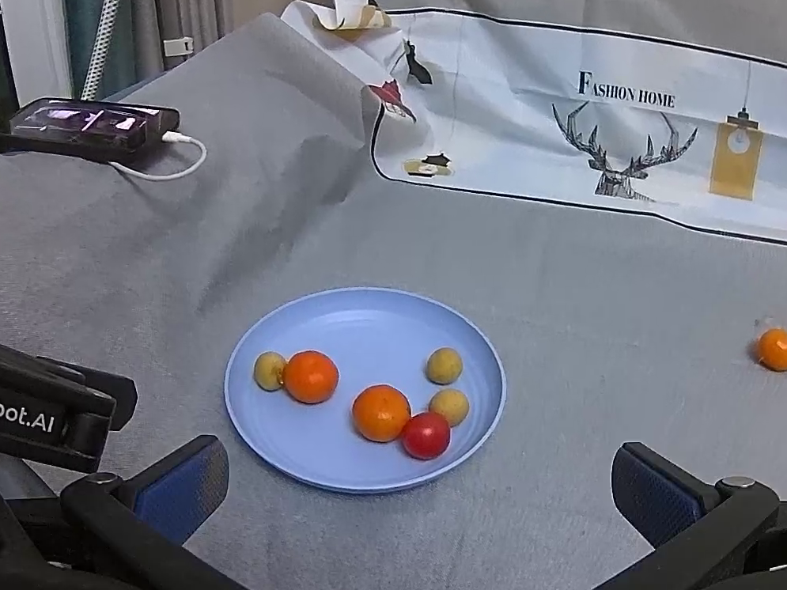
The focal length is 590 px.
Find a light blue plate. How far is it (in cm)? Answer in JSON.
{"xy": [348, 320], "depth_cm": 47.9}
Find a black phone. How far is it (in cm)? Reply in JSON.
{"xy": [91, 128], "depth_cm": 40.2}
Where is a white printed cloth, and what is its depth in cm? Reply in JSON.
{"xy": [704, 130], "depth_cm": 66.5}
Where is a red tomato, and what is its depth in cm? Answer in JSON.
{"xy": [425, 436], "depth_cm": 37.2}
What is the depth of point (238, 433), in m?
0.360
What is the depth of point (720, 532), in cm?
7.2
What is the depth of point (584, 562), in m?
0.328
